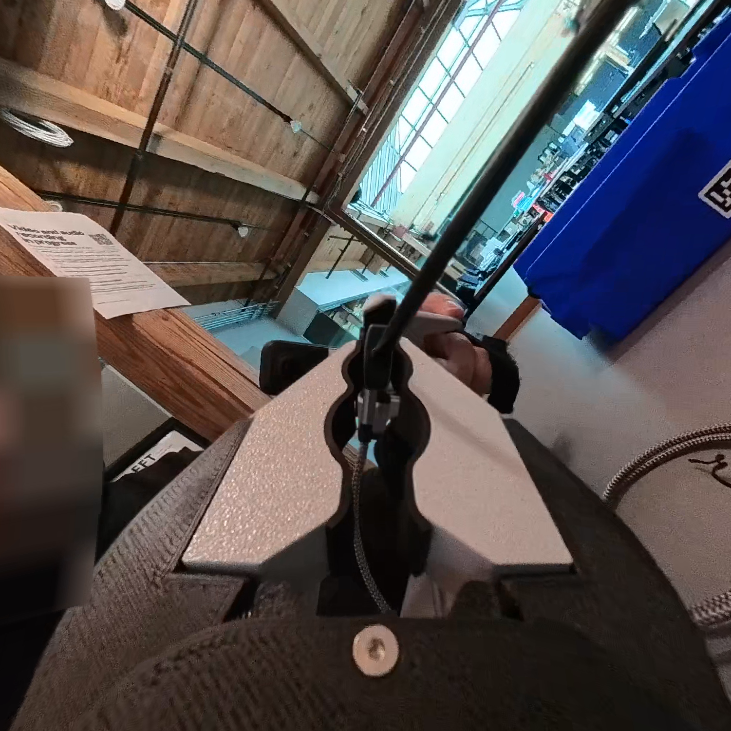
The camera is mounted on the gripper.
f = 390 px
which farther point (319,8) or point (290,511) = Point (319,8).
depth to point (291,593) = 0.06 meters.
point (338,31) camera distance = 4.11 meters.
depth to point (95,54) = 2.46 meters.
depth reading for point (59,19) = 2.21 meters.
